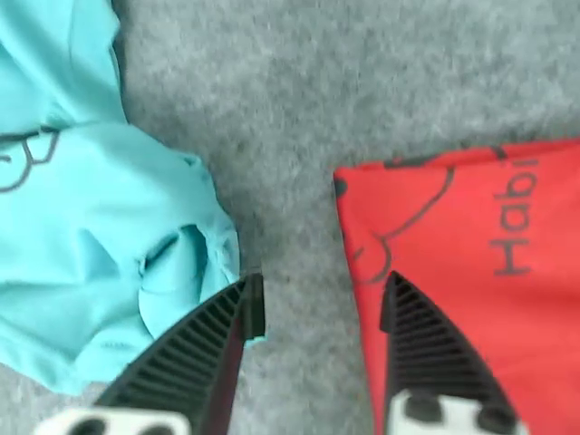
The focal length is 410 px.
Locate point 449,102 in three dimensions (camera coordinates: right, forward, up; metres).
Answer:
(0.078, 0.199, 0.056)

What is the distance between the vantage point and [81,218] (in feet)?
0.510

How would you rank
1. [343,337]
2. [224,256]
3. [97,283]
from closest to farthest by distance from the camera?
[224,256]
[97,283]
[343,337]

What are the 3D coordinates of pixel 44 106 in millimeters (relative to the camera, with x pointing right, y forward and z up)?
(-111, 187, 51)

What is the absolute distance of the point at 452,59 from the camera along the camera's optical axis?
198 millimetres

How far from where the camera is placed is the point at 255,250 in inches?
8.14

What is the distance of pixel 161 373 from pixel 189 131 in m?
0.138

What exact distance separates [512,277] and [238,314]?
5.62 inches

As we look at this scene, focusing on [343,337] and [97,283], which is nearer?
[97,283]

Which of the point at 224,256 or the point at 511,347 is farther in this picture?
the point at 511,347

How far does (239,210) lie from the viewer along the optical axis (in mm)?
205

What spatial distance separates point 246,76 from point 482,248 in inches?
5.45

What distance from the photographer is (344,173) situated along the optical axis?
196 millimetres

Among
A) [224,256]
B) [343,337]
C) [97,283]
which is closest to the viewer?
[224,256]

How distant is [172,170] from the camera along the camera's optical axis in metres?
0.161

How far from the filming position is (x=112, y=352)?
0.630 ft

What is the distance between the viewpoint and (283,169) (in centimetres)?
20.3

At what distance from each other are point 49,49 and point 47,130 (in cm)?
3.5

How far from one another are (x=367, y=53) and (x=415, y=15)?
2.9 cm

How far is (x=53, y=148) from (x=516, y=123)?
8.13 inches

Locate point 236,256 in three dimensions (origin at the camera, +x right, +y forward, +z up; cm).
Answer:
(-2.1, 16.4, -1.5)

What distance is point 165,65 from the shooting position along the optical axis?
19.8 centimetres
